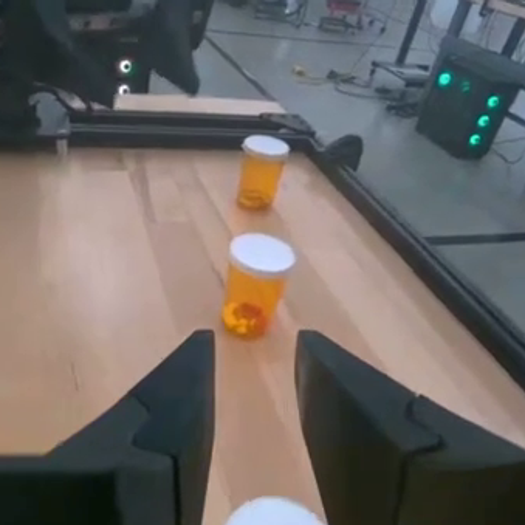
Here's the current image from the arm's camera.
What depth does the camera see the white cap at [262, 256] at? roughly 0.342m
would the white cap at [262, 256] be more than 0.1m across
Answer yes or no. no
